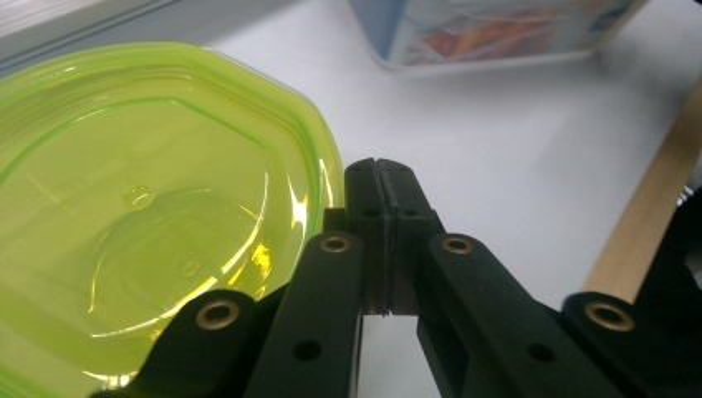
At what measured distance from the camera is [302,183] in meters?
0.167

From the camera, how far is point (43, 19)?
170 mm

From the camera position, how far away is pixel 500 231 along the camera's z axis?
0.577 ft

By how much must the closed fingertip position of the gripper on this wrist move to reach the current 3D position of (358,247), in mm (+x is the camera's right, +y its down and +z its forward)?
(-9, 4, -36)

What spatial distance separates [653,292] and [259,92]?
0.245m

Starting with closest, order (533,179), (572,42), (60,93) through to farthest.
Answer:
1. (60,93)
2. (533,179)
3. (572,42)

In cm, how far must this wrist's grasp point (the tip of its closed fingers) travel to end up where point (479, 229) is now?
8.1

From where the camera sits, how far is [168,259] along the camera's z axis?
0.437ft

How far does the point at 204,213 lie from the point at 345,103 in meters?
0.096

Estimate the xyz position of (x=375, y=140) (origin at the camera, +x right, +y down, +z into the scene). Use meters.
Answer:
(0.014, -0.031, 0.190)

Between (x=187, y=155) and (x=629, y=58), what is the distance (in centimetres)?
32.0

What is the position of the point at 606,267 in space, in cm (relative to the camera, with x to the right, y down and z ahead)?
(13.1, 3.5, 18.1)

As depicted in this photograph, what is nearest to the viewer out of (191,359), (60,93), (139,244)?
(191,359)

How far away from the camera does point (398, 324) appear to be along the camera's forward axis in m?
0.144

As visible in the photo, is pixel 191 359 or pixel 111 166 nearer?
pixel 191 359

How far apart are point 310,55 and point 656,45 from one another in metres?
0.283

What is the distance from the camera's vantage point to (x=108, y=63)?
172 mm

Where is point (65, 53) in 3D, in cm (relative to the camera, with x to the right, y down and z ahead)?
(-14.6, -7.4, 18.2)

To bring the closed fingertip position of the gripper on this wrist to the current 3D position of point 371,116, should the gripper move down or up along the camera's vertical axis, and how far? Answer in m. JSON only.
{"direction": "up", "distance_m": 0.051}

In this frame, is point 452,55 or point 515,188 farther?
point 452,55

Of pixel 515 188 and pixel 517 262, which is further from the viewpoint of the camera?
pixel 515 188

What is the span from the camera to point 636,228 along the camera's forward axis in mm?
197

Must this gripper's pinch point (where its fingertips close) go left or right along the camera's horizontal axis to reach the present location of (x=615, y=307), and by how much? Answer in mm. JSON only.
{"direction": "right", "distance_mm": 35}

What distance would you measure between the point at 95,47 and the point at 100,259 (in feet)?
0.406

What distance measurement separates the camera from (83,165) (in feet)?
0.495

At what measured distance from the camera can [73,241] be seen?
130 mm

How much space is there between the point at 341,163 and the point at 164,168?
81mm
